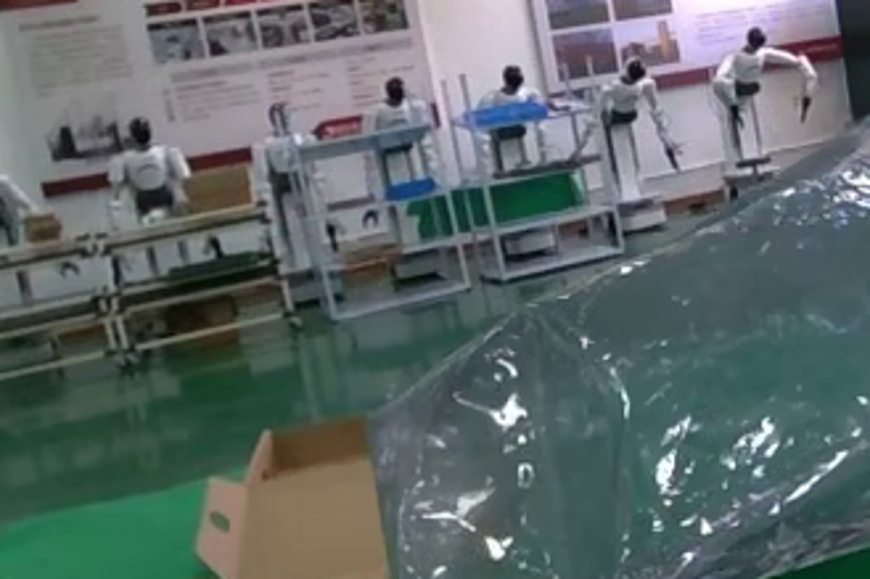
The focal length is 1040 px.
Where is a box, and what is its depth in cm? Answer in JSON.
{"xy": [212, 189], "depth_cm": 687.8}
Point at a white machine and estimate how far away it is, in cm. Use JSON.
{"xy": [630, 91], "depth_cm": 800.8}
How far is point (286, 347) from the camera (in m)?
6.360
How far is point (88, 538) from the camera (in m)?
1.141
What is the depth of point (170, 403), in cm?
540.6
